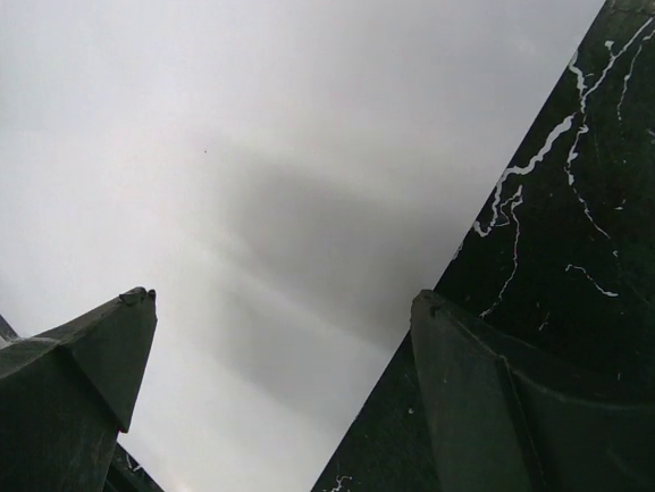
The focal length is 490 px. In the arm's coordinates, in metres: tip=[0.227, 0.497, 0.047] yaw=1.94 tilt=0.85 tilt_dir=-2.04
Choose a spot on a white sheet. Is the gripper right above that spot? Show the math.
White sheet: pixel (235, 143)
Where the gripper would land: (328, 275)
Offset right in the image ~ -0.038 m
Offset up in the image ~ 0.043 m
Image right, in the arm's axes = (cos(yaw), sin(yaw)) = (cos(1.94), sin(1.94)) = (-0.361, 0.933)
Image up, in the arm's axes = (-sin(yaw), cos(yaw)) = (-0.933, -0.361)
Move = offset right * image right + offset up * image up = -0.038 * (-0.361, 0.933) + 0.043 * (-0.933, -0.361) = (-0.026, -0.051) m
Target = tip + move = (0.227, 0.497) + (-0.026, -0.051) = (0.201, 0.446) m
Distance to move = sqrt((-0.026)**2 + (-0.051)**2) = 0.057 m
Lined up (within 0.02 m)? 0.057 >= 0.02, so no
